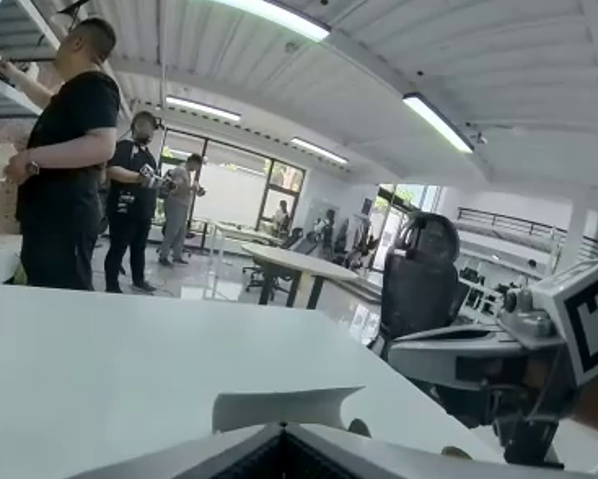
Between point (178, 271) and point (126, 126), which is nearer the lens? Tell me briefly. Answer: Point (178, 271).
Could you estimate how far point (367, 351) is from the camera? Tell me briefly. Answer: It's about 49 cm away.
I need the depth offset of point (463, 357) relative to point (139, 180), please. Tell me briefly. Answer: I'd say -156 cm.
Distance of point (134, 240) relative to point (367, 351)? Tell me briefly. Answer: It comes to 239 cm.
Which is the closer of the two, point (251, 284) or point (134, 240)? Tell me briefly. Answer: That would be point (134, 240).
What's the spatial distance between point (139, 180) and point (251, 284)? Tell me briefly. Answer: Estimated: 231 cm.
